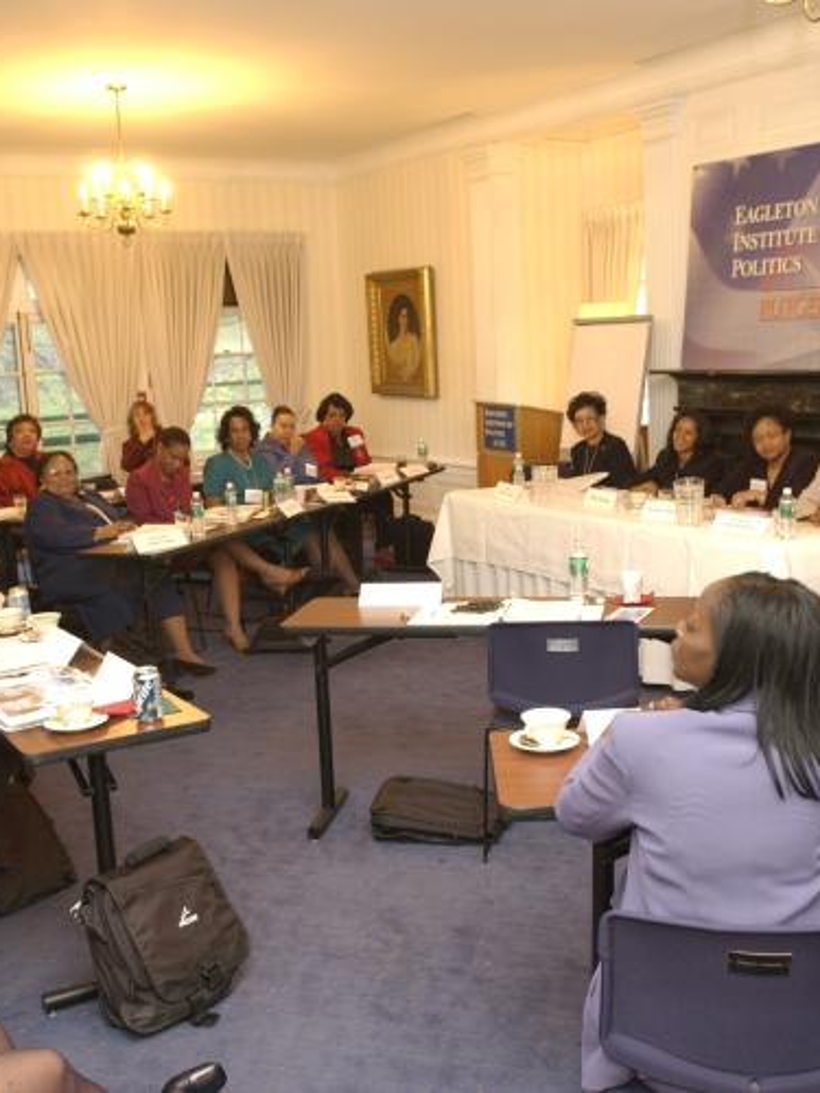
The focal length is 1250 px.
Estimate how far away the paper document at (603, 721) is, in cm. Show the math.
Endpoints: (587, 744), (628, 709)
Physical size ≈ 13.2 cm
Size in the image = √((628 - 587)² + (744 - 709)²) = 54 px
Distance from the camera = focal length · physical size / size in the image = 1250 · 13.2 / 54 = 305.6 cm
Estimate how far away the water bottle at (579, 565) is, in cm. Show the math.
Endpoints: (579, 537), (579, 602)
Physical size ≈ 23.3 cm
Size in the image = 602 - 537 = 65 px
Distance from the camera = focal length · physical size / size in the image = 1250 · 23.3 / 65 = 448.1 cm
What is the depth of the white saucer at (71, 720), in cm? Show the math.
Endpoints: (41, 724), (109, 719)
Physical size ≈ 17.3 cm
Size in the image = √((109 - 41)² + (724 - 719)²) = 68 px
Distance from the camera = focal length · physical size / size in the image = 1250 · 17.3 / 68 = 318.0 cm
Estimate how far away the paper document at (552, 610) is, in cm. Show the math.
Endpoints: (503, 610), (604, 610)
Physical size ≈ 35.4 cm
Size in the image = 604 - 503 = 101 px
Distance from the camera = focal length · physical size / size in the image = 1250 · 35.4 / 101 = 438.1 cm
